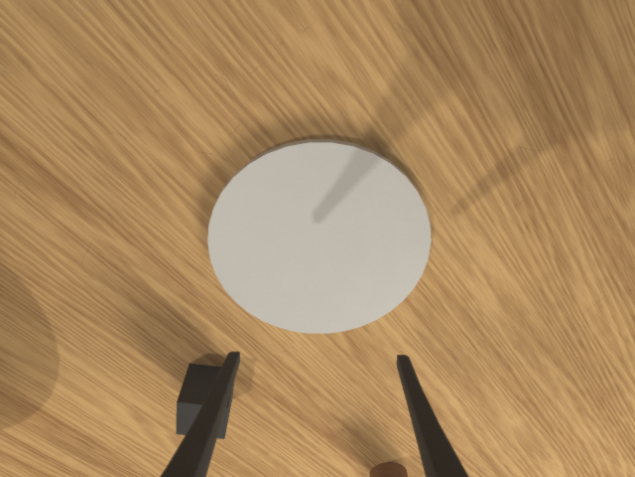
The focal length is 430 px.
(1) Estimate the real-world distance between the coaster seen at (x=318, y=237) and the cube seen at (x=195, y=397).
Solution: around 93 millimetres
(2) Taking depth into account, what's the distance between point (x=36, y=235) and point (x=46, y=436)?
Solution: around 132 millimetres
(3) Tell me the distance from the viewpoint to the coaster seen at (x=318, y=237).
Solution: around 167 millimetres
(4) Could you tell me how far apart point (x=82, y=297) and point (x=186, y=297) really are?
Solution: around 45 millimetres
